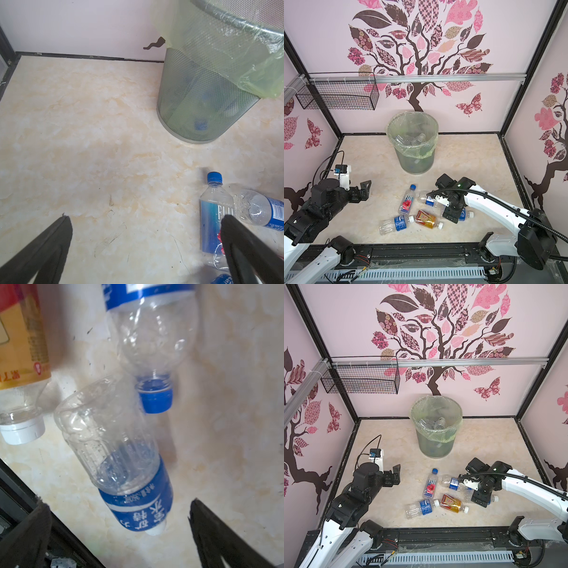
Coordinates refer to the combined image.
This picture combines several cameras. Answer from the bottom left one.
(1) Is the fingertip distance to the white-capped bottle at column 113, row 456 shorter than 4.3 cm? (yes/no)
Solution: Yes
